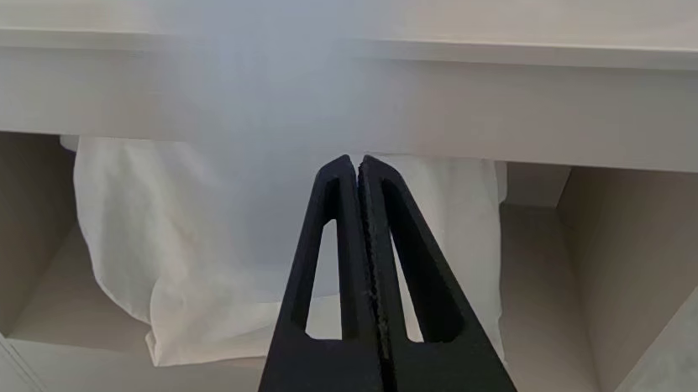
How far do you reckon the spot at pixel [366, 48] is from the spot at pixel [604, 24] in inches? Digits only.
6.4
I'm checking: the spot at pixel [169, 169] further than 60 inches from the camera?
no
How far off is the spot at pixel [604, 24] from whoever took this picture in inches? Digits only.
15.1
Estimate depth: the spot at pixel [318, 128]. Measure in inches. Digits only.
17.0
